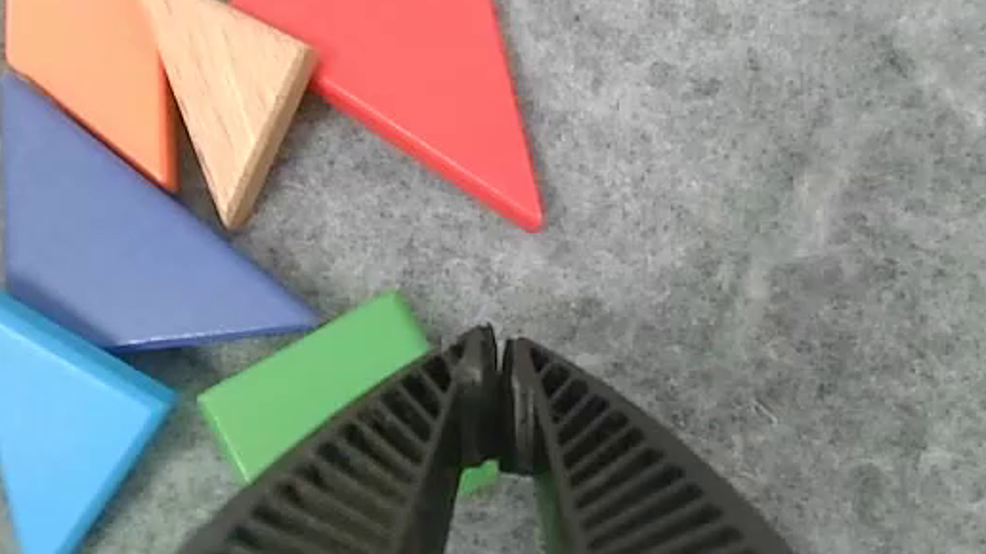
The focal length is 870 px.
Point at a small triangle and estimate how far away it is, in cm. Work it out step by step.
Pixel: (234, 83)
Endpoints: (176, 99), (310, 49)
Size in pixels = √((310 − 176)² + (99 − 49)²) = 143 px
Physical size ≈ 2.4 cm
Depth = focal length × physical size ÷ size in pixels = 870 × 2.4 ÷ 143 = 14.6 cm
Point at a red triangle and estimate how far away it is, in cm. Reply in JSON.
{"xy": [406, 25], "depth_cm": 15.9}
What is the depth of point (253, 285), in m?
0.14
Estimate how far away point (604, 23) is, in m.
0.17
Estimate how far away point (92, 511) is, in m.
0.13
